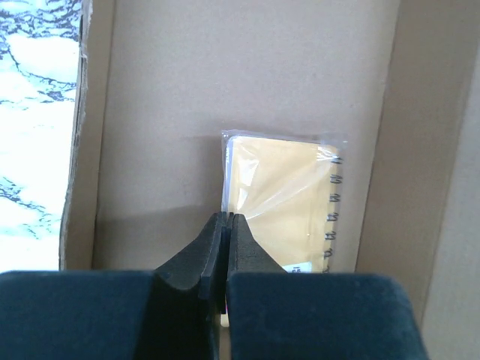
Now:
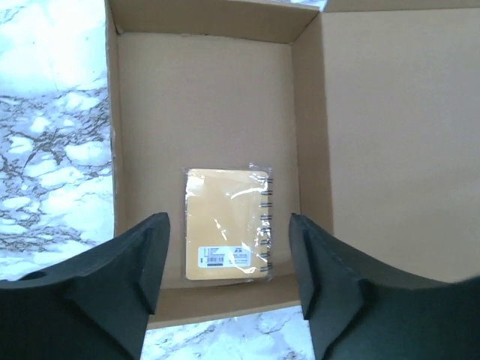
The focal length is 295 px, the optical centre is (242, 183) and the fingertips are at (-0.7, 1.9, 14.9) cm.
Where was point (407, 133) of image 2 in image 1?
out of view
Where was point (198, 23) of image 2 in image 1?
out of view
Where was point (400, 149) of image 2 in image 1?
out of view
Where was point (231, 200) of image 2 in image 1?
[292, 188]
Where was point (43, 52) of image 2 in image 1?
out of view
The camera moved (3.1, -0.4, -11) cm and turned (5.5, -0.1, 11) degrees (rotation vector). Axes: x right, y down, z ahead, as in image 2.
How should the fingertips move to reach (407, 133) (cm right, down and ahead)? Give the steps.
Match in image 1: out of view, so can't triangulate
Depth ≈ 26.6 cm
Right of the camera ≈ 15.1 cm
Down from the camera ≈ -4.6 cm
Offset = (right, down, depth) - fingertips = (15.1, -4.6, 26.6) - (-0.7, 1.9, 14.9) = (15.8, -6.5, 11.7) cm
If I closed now, would that point be between the fingertips? no
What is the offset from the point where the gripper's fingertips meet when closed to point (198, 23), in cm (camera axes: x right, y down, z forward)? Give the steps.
Match in image 1: out of view, so can't triangulate
Depth ≈ 27.9 cm
Right of the camera ≈ -4.2 cm
Down from the camera ≈ -15.3 cm
Offset = (right, down, depth) - fingertips = (-4.2, -15.3, 27.9) - (-0.7, 1.9, 14.9) = (-3.5, -17.2, 13.0) cm
If I closed now, would that point be between the fingertips? no
